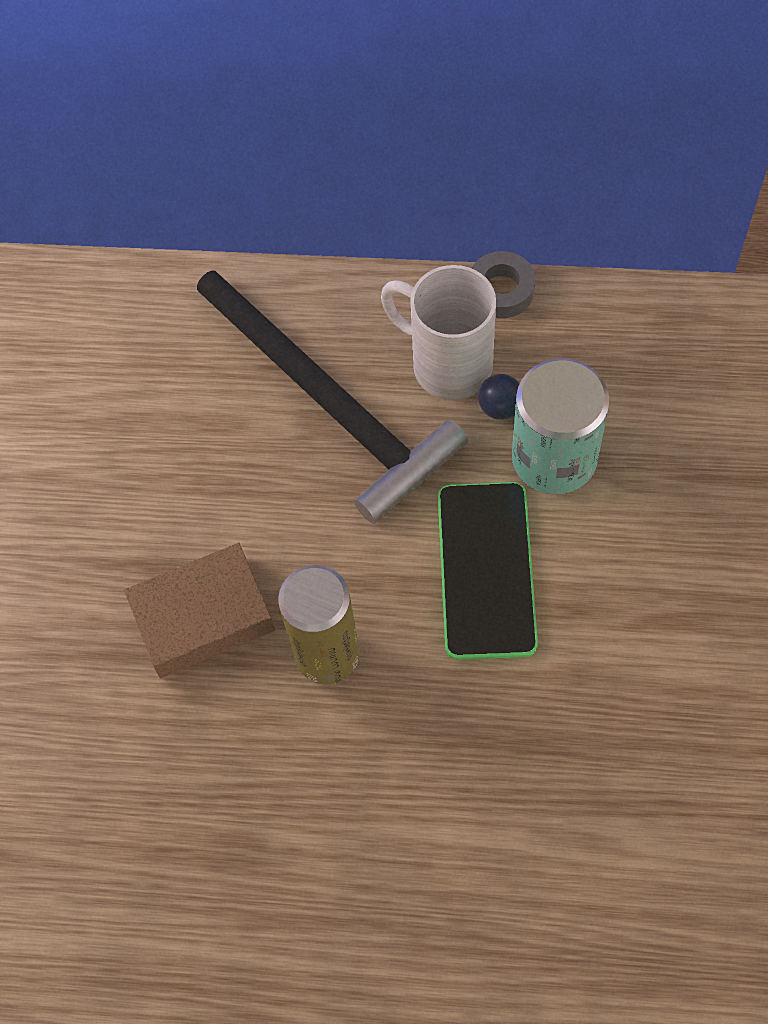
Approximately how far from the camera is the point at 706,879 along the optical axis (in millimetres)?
1116

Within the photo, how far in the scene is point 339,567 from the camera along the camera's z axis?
4.055 ft

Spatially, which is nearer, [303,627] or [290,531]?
[303,627]

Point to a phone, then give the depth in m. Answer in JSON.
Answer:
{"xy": [486, 571], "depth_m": 1.220}

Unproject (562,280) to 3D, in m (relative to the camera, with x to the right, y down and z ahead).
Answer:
(0.164, -0.213, 1.345)

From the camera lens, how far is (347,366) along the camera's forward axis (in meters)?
1.317

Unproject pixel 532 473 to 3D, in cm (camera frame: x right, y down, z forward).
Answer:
(12.5, -3.2, 123.0)

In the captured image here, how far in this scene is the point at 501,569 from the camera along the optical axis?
1.220 meters

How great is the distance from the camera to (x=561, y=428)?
1158 millimetres

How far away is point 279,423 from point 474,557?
0.709 ft

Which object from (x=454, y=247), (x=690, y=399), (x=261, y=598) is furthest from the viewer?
(x=454, y=247)

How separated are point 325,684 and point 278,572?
109 mm

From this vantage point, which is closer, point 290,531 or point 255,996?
point 255,996

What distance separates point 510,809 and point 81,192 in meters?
0.989

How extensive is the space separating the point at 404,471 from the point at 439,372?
0.092 m

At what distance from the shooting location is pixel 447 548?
1.230 m

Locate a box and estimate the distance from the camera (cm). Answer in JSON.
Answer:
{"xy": [199, 610], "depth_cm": 119.1}

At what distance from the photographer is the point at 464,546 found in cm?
123.0

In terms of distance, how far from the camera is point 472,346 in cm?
122.2
